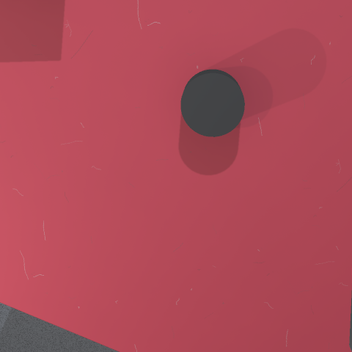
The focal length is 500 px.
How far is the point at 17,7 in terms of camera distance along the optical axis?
40.8cm

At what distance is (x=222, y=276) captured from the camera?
0.469 metres

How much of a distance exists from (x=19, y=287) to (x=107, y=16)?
0.861ft

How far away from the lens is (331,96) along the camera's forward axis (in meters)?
0.411

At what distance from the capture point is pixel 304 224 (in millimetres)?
448

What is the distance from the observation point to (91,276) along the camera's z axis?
18.78 inches

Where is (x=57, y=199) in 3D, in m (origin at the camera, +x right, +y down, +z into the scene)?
(-0.104, 0.021, 0.455)

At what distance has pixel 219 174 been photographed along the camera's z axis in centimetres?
43.8

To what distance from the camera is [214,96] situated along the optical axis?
0.389 meters

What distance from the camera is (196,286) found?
474mm

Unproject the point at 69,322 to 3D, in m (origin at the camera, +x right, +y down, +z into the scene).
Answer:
(-0.102, 0.141, 0.494)

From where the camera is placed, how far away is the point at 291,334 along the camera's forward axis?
1.586 ft

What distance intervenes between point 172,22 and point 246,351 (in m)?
0.316

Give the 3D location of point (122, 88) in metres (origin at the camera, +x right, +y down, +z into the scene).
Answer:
(-0.044, -0.072, 0.422)
